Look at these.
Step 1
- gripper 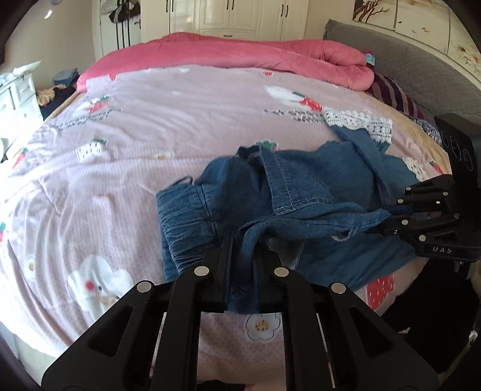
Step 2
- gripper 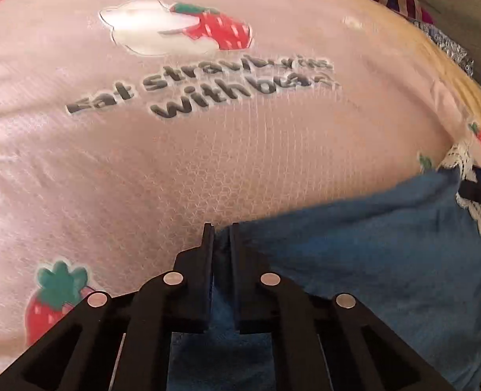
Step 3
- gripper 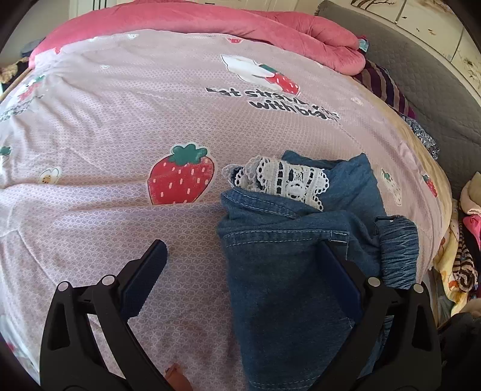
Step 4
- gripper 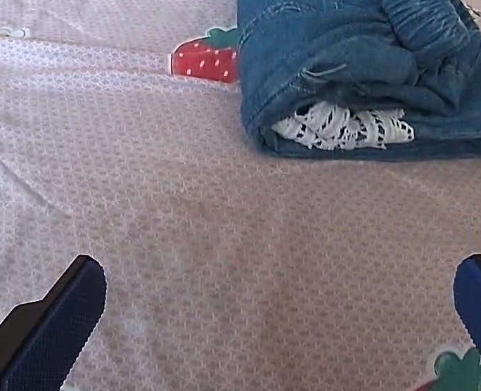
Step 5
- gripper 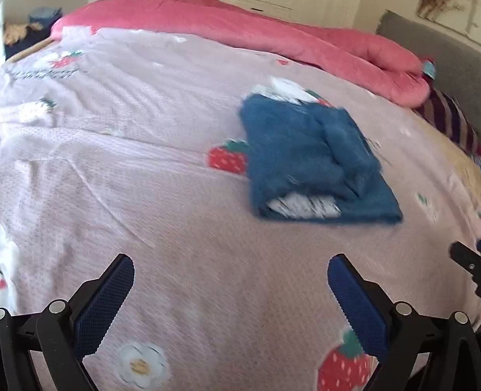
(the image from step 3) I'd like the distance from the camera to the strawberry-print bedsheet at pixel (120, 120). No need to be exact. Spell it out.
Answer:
seventeen centimetres
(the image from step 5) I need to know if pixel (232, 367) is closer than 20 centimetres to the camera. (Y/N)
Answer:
Y
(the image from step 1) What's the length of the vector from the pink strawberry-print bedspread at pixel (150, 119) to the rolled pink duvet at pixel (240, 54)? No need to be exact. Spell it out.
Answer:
fifty centimetres
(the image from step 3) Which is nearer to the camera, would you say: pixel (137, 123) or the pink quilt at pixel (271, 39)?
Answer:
pixel (137, 123)
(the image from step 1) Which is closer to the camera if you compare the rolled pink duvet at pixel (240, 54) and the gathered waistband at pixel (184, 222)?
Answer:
the gathered waistband
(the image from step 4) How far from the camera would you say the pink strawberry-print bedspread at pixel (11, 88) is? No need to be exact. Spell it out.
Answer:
twenty-two centimetres
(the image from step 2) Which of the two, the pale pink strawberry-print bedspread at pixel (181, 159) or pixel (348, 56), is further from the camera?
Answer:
pixel (348, 56)
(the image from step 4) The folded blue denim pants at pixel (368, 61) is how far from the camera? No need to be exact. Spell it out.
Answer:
eighteen centimetres
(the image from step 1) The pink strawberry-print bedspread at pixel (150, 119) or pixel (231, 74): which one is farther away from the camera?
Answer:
pixel (231, 74)
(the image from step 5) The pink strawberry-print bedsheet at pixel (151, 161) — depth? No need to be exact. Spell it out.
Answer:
twenty-three centimetres
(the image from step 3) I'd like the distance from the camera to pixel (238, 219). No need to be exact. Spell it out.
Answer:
ten centimetres
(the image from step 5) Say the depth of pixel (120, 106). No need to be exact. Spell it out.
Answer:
twenty-nine centimetres
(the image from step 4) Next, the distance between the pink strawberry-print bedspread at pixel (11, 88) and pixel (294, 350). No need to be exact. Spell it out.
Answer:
twenty centimetres
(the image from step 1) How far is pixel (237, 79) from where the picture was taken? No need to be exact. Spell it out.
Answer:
forty-nine centimetres
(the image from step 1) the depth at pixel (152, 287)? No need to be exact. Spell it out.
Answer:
six centimetres
